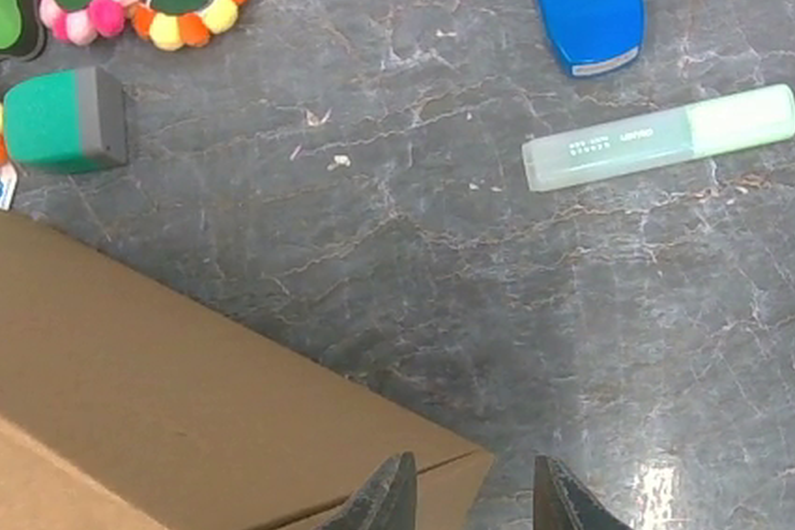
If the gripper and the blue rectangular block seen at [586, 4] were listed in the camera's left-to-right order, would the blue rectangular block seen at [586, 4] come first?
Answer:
no
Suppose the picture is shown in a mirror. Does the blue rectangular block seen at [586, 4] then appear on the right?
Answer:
no
